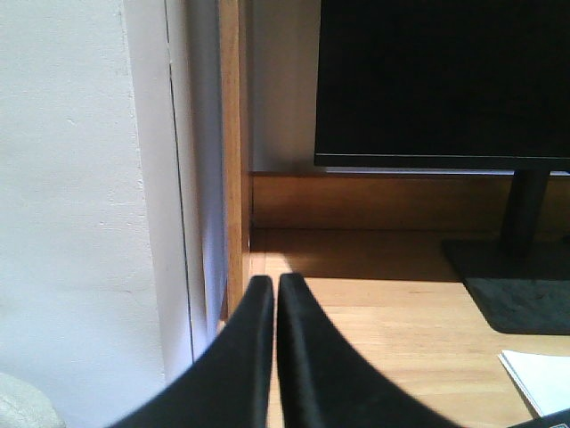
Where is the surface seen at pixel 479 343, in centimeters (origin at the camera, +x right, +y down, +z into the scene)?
(18.9, 13.7, 40.6)

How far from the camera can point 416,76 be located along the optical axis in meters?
0.387

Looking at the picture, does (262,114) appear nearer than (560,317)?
No

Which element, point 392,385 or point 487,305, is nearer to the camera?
point 392,385

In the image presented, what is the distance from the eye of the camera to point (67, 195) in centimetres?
36.2

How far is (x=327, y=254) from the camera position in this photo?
0.556 meters

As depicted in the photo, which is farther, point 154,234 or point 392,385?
point 154,234

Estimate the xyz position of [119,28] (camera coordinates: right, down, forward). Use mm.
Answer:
(-108, -117, 313)

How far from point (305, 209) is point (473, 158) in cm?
24.6

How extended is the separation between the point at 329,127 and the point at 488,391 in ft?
0.840

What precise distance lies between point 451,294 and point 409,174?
0.560 feet

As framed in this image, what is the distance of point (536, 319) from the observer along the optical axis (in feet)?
1.405

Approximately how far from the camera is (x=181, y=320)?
466 mm

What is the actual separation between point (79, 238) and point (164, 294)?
94mm

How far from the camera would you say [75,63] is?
1.054 ft

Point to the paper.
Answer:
[541, 379]

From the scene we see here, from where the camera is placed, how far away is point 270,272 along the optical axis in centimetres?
51.9

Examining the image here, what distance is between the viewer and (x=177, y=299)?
453 millimetres
